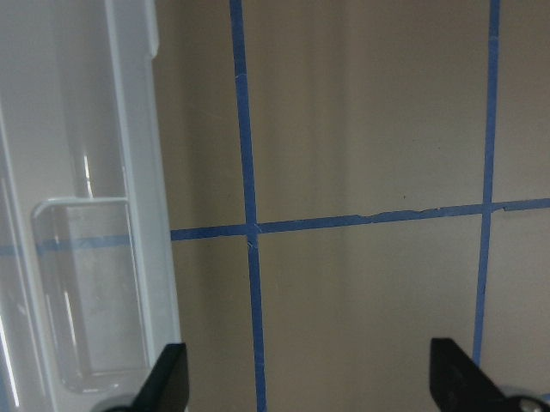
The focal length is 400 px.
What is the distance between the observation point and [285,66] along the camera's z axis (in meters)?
0.344

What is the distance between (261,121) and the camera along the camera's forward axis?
351 mm

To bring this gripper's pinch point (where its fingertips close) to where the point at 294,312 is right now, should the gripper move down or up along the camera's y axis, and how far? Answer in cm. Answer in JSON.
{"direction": "down", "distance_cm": 4.7}

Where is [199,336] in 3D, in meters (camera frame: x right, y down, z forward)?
(-0.074, 0.126, 0.386)

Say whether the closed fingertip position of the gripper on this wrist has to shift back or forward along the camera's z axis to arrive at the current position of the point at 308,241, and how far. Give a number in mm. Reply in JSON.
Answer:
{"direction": "forward", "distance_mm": 222}

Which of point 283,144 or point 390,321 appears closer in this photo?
point 283,144

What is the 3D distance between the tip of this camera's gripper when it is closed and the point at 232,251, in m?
0.220

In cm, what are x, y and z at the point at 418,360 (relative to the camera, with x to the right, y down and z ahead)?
(15.3, 16.6, 43.0)

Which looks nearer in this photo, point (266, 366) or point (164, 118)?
point (164, 118)

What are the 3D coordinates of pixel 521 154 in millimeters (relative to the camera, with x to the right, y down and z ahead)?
(243, -51, 396)

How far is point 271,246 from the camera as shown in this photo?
378mm

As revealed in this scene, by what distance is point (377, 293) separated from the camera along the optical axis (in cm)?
40.5

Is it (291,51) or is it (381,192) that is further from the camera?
(381,192)

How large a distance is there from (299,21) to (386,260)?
0.779 ft

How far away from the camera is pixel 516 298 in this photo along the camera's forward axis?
1.417ft

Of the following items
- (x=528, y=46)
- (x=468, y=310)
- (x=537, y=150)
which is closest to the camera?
(x=528, y=46)

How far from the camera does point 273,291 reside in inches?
15.26

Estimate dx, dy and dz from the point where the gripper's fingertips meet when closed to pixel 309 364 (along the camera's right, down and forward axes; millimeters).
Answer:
(22, 106, 251)

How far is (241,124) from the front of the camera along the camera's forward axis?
1.146 feet

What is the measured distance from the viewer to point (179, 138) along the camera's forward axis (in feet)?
1.127

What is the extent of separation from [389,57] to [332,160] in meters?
0.105

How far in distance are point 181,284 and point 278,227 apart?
104 mm

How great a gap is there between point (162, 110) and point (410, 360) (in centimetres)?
35.6

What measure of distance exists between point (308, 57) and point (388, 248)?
0.196 m

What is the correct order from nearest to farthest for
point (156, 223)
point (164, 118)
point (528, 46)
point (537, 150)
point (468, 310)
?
point (156, 223) → point (164, 118) → point (528, 46) → point (537, 150) → point (468, 310)

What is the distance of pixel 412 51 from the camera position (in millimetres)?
358

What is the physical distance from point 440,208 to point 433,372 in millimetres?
280
